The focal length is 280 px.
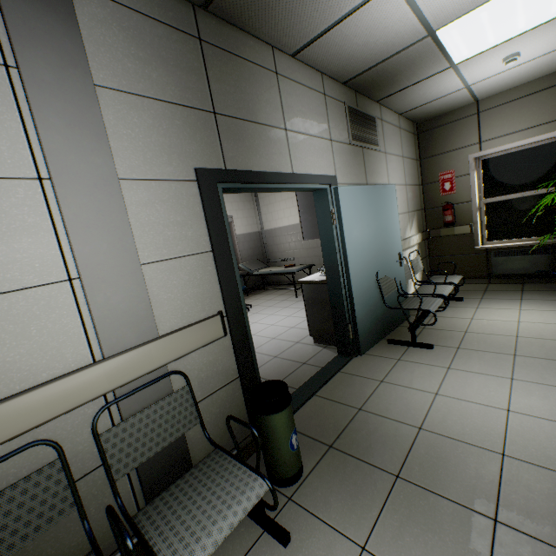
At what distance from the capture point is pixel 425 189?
5.71m

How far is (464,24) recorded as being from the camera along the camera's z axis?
8.75 ft

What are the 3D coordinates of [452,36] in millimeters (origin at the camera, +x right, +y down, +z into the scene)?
(1772, -2453, 2828)

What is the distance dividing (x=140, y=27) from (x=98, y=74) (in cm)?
46

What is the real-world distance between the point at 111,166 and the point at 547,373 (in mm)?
3783

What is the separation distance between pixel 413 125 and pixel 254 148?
460cm

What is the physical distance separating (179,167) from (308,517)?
2300 millimetres

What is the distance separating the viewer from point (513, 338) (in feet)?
10.5

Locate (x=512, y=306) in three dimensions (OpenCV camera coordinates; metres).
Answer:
(3.47, 0.42, 4.12)

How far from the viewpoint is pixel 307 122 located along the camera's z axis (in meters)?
2.88

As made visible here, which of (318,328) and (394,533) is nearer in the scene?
(394,533)

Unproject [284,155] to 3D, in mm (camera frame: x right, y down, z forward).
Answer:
(61, -1138, 2592)

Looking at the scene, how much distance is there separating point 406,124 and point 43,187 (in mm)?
5678

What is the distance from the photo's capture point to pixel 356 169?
364 cm

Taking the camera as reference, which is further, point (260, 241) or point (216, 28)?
point (260, 241)

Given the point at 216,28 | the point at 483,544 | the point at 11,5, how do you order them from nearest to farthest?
1. the point at 11,5
2. the point at 483,544
3. the point at 216,28

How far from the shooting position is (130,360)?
1.53 meters

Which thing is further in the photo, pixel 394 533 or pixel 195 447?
pixel 195 447

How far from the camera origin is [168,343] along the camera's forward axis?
1.68 m

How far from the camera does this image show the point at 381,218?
3748 millimetres

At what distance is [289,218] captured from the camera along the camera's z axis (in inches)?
322

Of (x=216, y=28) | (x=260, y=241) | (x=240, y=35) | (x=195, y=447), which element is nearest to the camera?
(x=195, y=447)

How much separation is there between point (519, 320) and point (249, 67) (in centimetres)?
431
